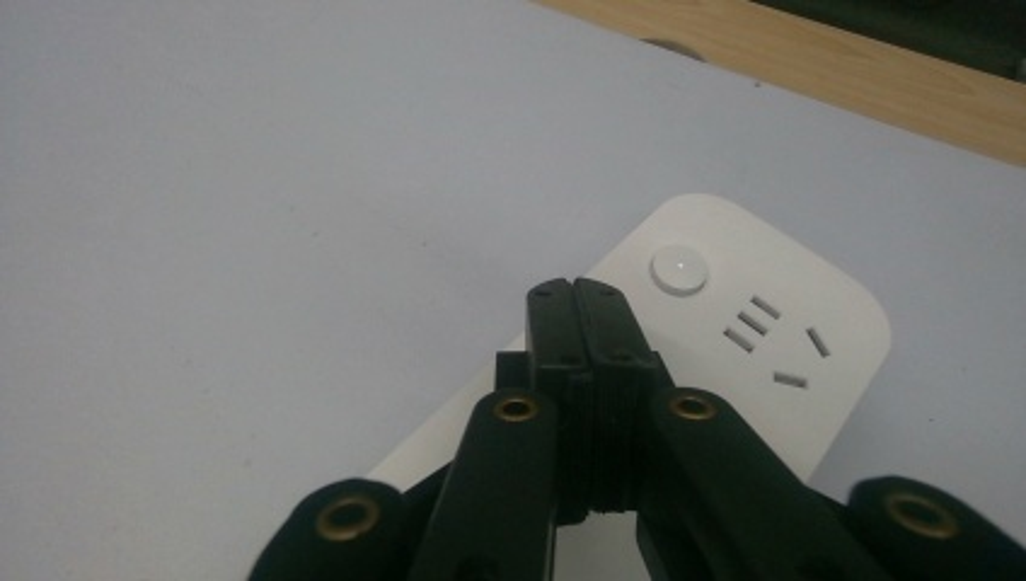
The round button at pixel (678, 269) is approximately 0.6 in in width.
